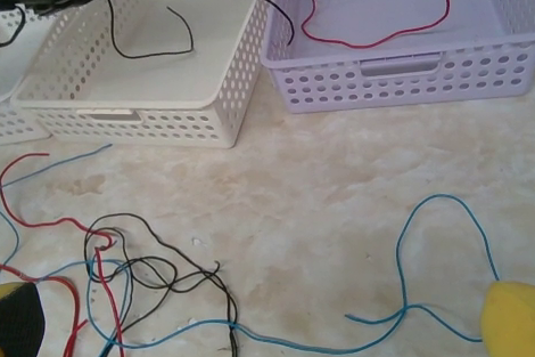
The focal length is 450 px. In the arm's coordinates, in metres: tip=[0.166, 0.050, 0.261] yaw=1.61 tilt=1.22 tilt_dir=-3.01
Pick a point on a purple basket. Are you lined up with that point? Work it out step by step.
Purple basket: at (532, 5)
Going straight down, the gripper lands: below the image
Error right in the image ~ 0.212 m
Error up in the image ~ 0.319 m
Image right, in the arm's axes = (cos(yaw), sin(yaw)) = (cos(1.61), sin(1.61)) = (-0.039, 0.999)
Image up, in the arm's axes = (-sin(yaw), cos(yaw)) = (-0.999, -0.039)
Move = error right * image right + error up * image up = 0.212 * (-0.039, 0.999) + 0.319 * (-0.999, -0.039) = (-0.327, 0.199) m
Target = tip + move = (0.166, 0.050) + (-0.327, 0.199) = (-0.161, 0.249) m
Distance to move = sqrt((-0.327)**2 + 0.199**2) = 0.383 m
Lined up (within 0.02 m)? 0.383 >= 0.02, so no
